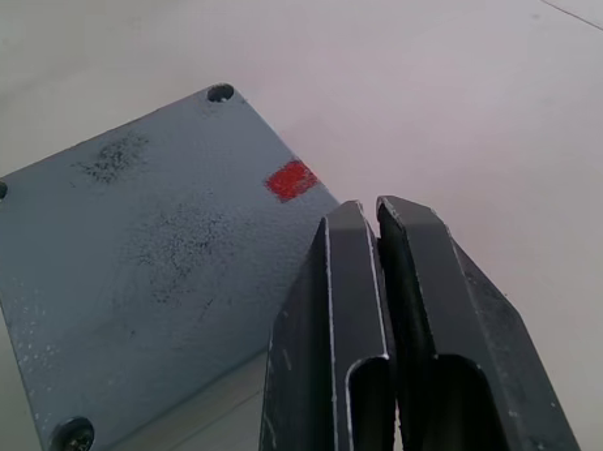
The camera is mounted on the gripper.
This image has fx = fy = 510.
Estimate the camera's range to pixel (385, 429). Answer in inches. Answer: 2.5 inches
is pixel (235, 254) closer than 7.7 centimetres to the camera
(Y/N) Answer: N
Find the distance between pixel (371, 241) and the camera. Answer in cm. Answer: 8.0 centimetres
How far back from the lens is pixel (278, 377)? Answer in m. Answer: 0.064 metres
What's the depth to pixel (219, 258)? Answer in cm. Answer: 10.7 centimetres
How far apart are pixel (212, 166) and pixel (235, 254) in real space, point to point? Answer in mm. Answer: 27 millimetres
